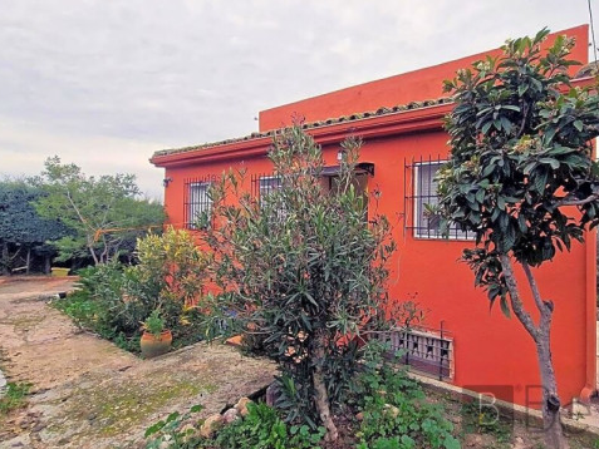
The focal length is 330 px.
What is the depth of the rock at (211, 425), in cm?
361.5
